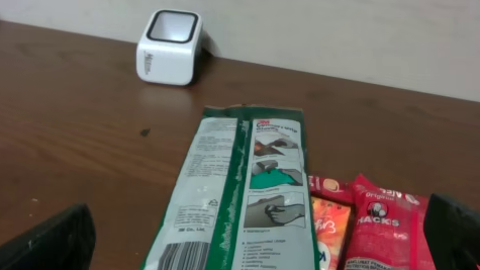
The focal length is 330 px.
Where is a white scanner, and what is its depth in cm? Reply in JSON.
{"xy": [169, 45], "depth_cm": 49.7}
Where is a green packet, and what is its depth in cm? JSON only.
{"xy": [233, 245], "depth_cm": 25.4}
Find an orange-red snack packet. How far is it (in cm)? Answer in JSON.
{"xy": [330, 211], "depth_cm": 28.7}
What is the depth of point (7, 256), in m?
0.066
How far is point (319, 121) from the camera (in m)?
0.472
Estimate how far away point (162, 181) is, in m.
0.338
